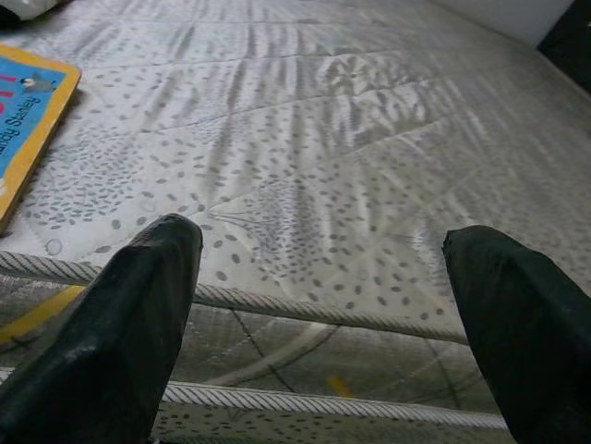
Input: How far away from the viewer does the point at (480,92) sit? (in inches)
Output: 29.1 inches
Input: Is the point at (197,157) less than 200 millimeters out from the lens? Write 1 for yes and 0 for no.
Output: 0
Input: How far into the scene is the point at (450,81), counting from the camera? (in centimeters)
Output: 70.9 centimeters
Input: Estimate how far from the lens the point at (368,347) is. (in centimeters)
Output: 25.3 centimeters
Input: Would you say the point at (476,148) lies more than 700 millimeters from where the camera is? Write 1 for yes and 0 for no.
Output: 0
